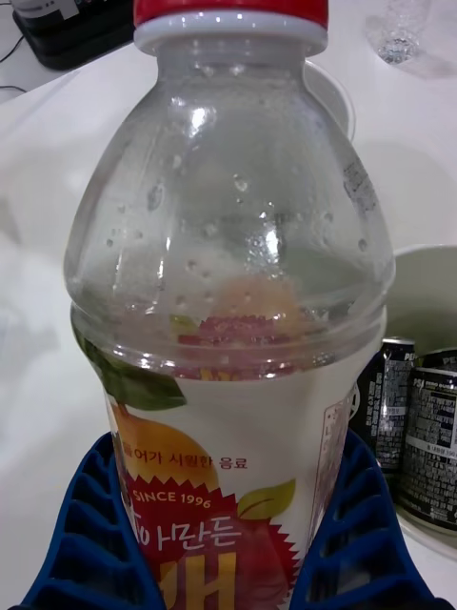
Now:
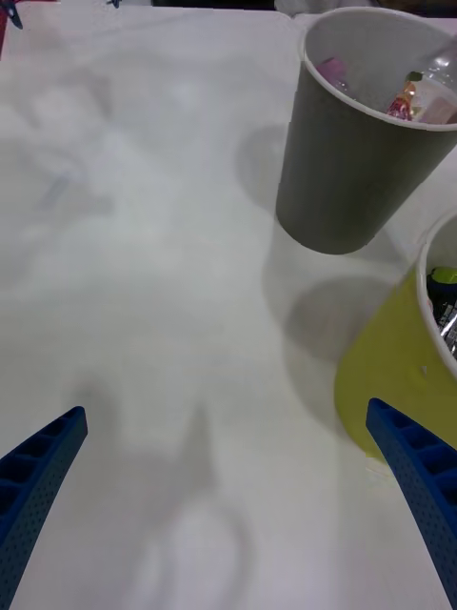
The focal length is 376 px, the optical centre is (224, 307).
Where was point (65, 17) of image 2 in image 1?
out of view
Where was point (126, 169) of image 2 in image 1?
[52, 291]
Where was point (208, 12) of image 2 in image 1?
[72, 76]
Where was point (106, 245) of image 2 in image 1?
[62, 381]
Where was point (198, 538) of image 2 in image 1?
out of view
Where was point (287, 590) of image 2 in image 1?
out of view
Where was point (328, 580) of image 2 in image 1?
out of view
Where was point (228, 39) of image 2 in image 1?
[100, 97]
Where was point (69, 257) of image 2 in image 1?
[33, 409]
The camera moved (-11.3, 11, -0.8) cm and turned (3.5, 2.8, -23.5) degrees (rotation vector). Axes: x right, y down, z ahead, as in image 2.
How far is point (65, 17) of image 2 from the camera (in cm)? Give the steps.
Same point in image 1: out of view, so can't triangulate
Estimated depth ~ 72.7 cm
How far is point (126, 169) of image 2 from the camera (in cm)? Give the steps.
Same point in image 1: (52, 291)
Lens distortion: small
Corrected for the turn = (52, 291) rotated by (-3.5, -2.8, 23.5) degrees = (47, 241)
Shift in x = 47 - 126 = -79 px
Pixels from centre = 47 - 224 = -177 px
Depth = (focal length * move right - pixels from centre * move ahead) / shift = (376 * (-11.3) - (-177) * (-0.8)) / (-79) = (-4248.8 - 141.6) / (-79) = -4390.4 / (-79) = 55.6 cm
